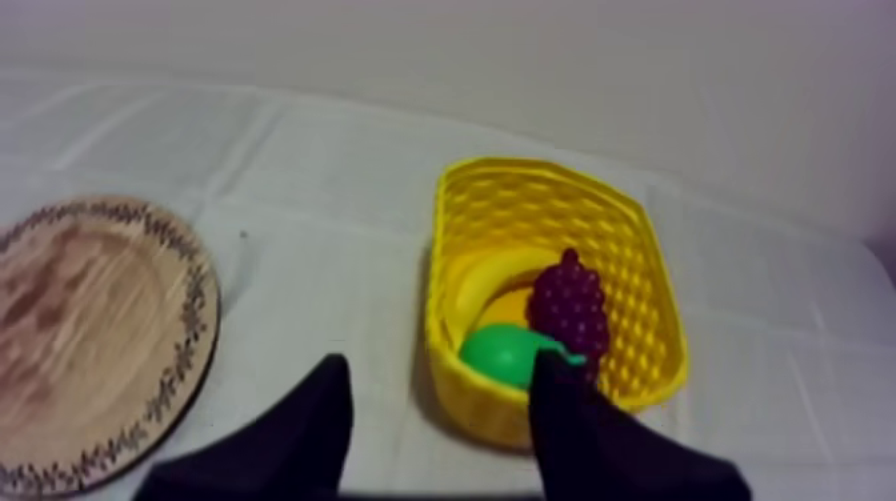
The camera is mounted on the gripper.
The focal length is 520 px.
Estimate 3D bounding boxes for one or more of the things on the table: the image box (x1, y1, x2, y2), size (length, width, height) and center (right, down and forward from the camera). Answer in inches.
- yellow plastic basket: [425, 159, 688, 449]; [8.4, 6.9, 4.2]; [2.7, 1.6, 15.0] in

